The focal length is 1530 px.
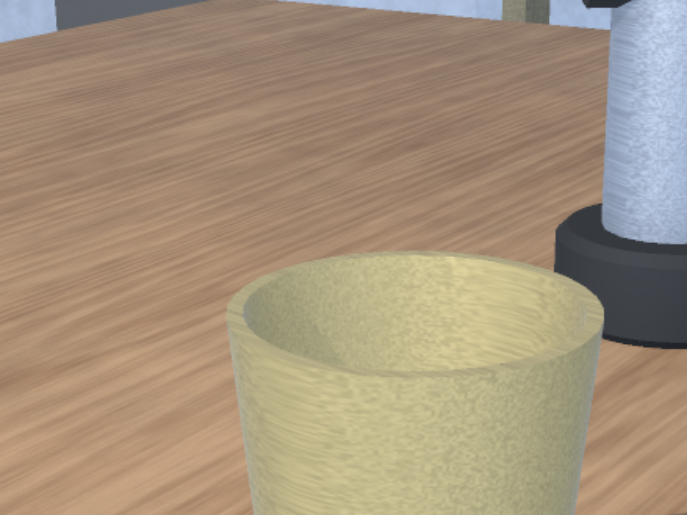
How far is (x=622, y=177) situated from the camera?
1.817 feet

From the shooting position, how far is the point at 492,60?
1.08 metres

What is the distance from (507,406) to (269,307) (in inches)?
2.36

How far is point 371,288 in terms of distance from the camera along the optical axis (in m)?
0.31

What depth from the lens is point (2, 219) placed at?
0.72 metres

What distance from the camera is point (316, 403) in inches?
9.92

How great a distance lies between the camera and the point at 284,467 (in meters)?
0.26

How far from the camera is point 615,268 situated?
543 mm

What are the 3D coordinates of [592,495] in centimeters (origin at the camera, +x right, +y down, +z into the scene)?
(7.1, 6.8, 44.0)

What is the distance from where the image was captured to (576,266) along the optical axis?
55.7cm

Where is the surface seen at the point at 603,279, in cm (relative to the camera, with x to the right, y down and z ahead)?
(9.2, 0.8, 54.8)

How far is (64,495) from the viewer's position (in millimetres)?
442

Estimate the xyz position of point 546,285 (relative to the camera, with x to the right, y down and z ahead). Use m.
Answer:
(0.039, 0.005, 0.293)
